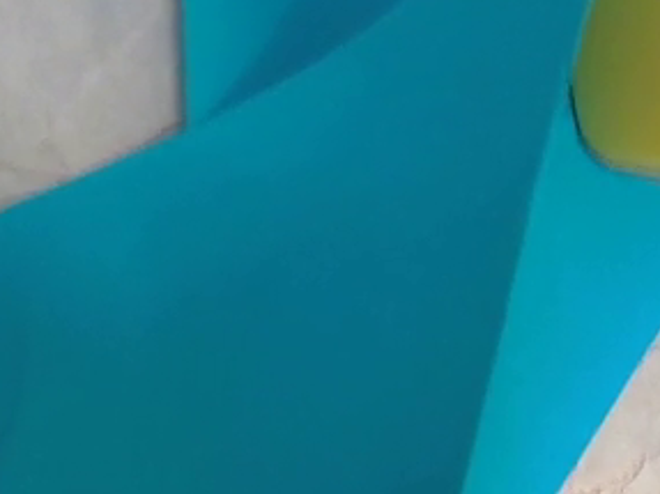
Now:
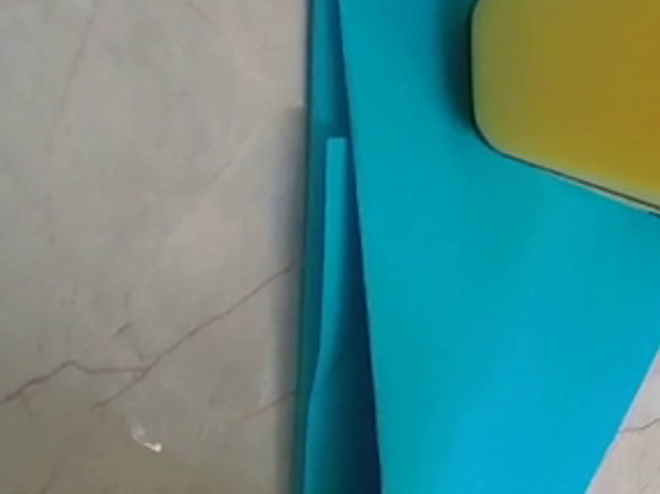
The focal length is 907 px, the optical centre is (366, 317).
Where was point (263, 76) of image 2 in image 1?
out of view
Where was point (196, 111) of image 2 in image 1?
out of view
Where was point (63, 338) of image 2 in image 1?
out of view
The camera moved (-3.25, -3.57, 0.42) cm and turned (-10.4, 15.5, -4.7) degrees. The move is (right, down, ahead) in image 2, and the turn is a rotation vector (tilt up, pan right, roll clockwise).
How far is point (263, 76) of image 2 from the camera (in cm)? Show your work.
In image 1: out of view, so can't triangulate
Depth ≈ 7.2 cm
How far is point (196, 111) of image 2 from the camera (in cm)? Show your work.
In image 1: out of view, so can't triangulate
Depth ≈ 6.8 cm
